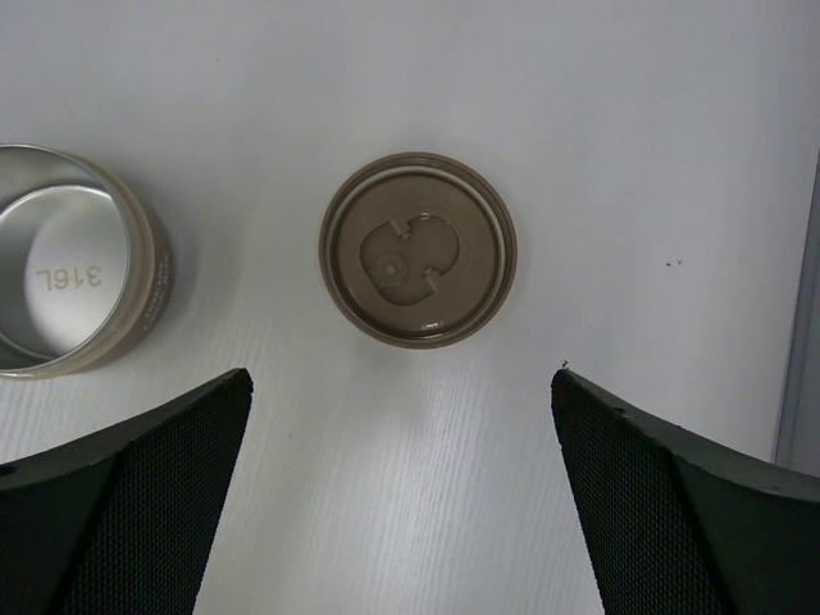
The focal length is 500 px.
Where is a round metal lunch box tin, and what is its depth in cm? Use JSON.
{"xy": [86, 268], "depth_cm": 28.4}
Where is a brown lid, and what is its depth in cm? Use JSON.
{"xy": [417, 249], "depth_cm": 30.0}
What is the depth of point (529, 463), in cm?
30.4
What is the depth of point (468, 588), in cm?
29.3
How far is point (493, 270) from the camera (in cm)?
30.0
